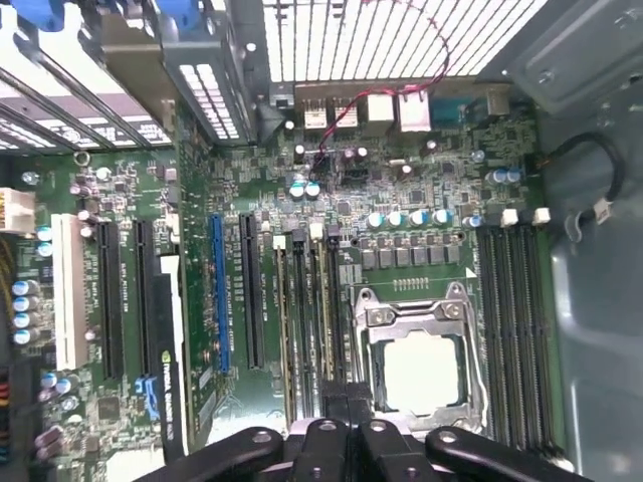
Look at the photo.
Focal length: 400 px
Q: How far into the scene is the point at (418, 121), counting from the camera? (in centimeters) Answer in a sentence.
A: The camera is 22 centimeters from the point at (418, 121).
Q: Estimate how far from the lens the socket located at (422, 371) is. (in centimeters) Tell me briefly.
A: Maybe 23 centimeters.
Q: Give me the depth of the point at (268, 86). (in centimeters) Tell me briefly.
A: 21 centimeters or so.
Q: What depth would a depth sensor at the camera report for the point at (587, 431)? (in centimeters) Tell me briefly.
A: 23 centimeters from the camera.
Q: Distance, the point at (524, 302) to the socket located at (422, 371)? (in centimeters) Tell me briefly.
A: Estimated: 8 centimeters.
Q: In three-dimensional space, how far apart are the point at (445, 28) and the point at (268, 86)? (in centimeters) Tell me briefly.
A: ~9 centimeters
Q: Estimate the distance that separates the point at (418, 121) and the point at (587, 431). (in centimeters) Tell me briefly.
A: Around 21 centimeters, point to point.
